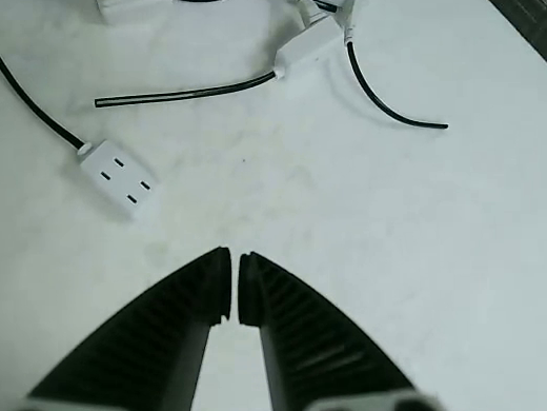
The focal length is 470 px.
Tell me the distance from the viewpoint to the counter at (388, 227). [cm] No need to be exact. 37 cm.
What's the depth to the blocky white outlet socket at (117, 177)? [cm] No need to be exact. 29 cm.
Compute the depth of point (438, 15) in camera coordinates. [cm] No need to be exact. 42 cm.
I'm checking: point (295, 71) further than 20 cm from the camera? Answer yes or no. Yes.
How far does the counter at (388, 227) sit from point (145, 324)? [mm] 293 mm.
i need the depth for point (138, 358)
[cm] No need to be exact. 9 cm.
